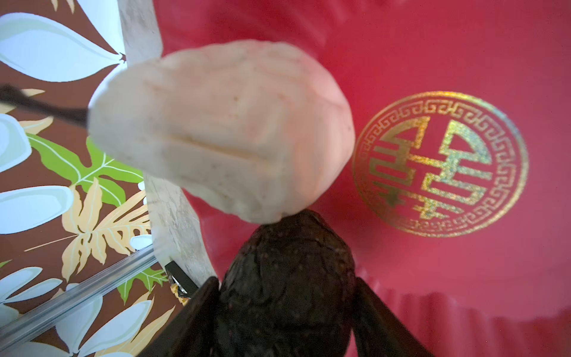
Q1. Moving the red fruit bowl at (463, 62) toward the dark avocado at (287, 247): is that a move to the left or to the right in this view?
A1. left

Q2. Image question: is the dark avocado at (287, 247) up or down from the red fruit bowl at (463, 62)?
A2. down

